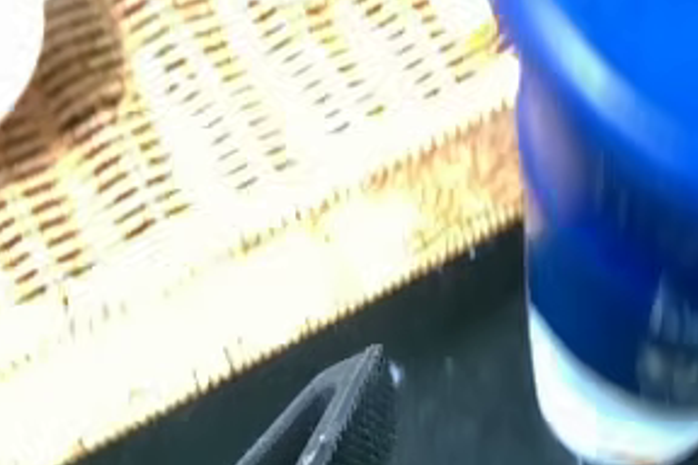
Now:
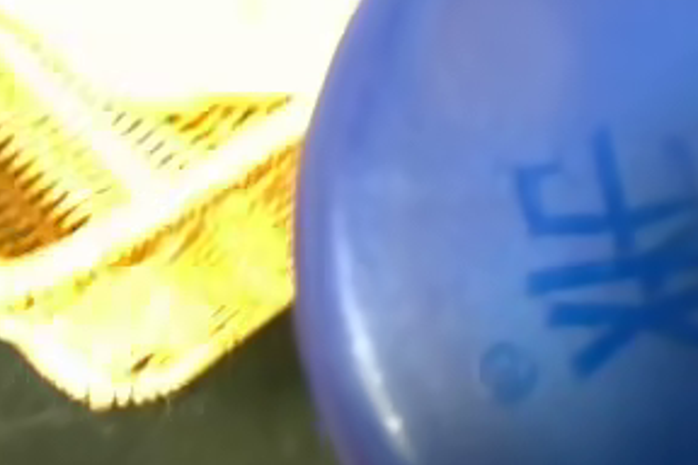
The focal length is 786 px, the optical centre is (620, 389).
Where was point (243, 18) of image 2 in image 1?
out of view
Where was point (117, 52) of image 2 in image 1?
out of view
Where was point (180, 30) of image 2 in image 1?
out of view
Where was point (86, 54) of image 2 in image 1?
out of view
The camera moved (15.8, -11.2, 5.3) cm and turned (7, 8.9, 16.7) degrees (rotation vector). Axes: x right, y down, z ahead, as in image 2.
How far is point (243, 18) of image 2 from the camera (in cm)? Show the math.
In image 1: out of view, so can't triangulate
Depth ≈ 21.6 cm
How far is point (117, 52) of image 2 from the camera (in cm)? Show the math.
In image 1: out of view, so can't triangulate
Depth ≈ 21.5 cm
